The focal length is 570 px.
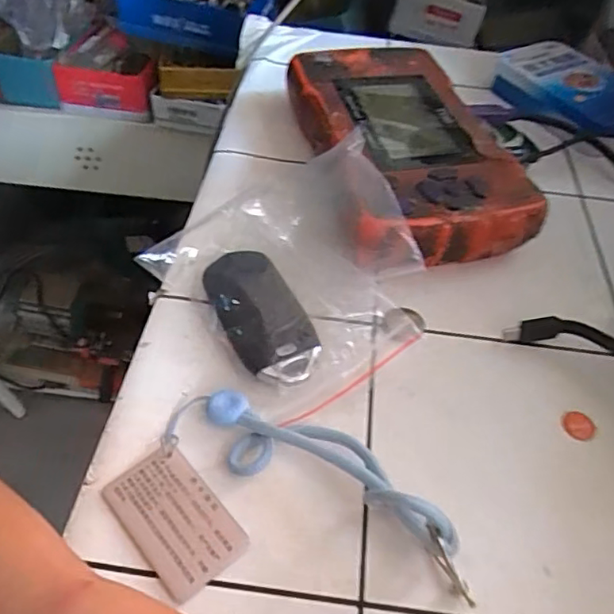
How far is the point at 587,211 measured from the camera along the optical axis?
0.336m

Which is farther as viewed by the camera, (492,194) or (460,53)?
(460,53)

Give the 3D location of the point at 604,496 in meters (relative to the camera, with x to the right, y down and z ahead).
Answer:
(0.115, 0.073, 0.219)

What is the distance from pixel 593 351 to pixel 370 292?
0.107 metres

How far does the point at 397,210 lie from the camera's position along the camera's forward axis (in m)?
0.263

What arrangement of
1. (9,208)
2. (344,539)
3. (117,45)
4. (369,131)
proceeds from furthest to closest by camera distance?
(9,208) → (117,45) → (369,131) → (344,539)

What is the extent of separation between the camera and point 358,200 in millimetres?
267

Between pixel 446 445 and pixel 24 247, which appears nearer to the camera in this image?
pixel 446 445

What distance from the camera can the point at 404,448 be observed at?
0.740ft

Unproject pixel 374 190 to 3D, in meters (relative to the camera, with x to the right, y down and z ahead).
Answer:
(0.031, -0.054, 0.266)

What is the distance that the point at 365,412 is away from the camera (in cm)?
23.5

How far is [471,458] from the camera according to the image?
0.226 meters

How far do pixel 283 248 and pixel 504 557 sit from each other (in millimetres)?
155

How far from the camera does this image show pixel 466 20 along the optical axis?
63.0 cm

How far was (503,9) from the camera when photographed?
27.33 inches

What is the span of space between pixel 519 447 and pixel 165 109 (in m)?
0.516

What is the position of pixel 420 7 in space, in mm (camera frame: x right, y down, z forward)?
(127, -336, 638)

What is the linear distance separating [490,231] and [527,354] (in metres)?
0.062

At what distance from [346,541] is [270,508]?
2.9cm

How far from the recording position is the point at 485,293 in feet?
0.932

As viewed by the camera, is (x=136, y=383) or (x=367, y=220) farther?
(x=367, y=220)

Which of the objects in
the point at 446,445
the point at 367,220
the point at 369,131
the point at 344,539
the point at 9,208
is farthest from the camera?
the point at 9,208

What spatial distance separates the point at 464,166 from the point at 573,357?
108 mm
